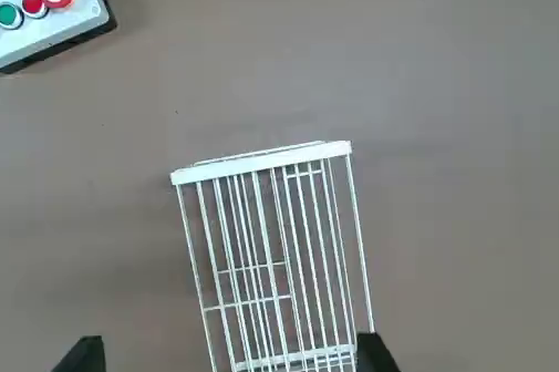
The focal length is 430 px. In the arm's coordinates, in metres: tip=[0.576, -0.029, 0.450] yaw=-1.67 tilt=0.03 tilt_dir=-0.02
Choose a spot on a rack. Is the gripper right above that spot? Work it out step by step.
Rack: pixel (259, 162)
Spot straight below the gripper: (254, 199)
Offset right in the image ≈ 0.008 m
Offset up in the image ≈ 0.056 m
Image right, in the arm's axes = (cos(yaw), sin(yaw)) = (cos(-1.67), sin(-1.67)) = (-0.099, -0.995)
Image up, in the arm's axes = (-sin(yaw), cos(yaw)) = (0.995, -0.099)
Move = offset right × image right + offset up × image up = 0.008 × (-0.099, -0.995) + 0.056 × (0.995, -0.099) = (0.055, -0.014) m
New position = tip + move = (0.576, -0.029) + (0.055, -0.014) = (0.631, -0.043) m
Distance to move = √(0.055² + (-0.014)²) = 0.057 m
Lined up (within 0.02 m)? 0.057 ≥ 0.02, so no
